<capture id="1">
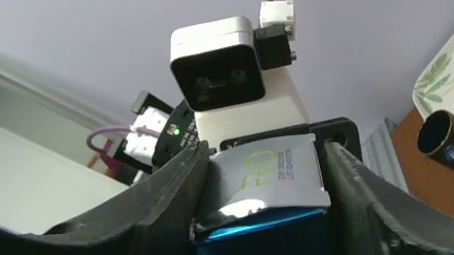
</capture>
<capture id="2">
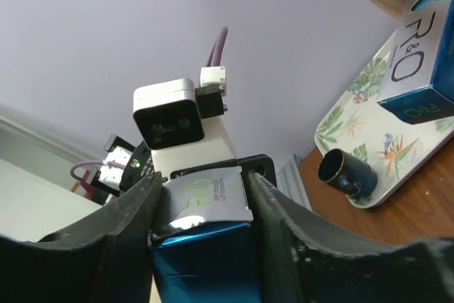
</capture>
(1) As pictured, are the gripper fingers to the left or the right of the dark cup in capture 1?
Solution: left
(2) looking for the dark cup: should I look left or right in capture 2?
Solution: right
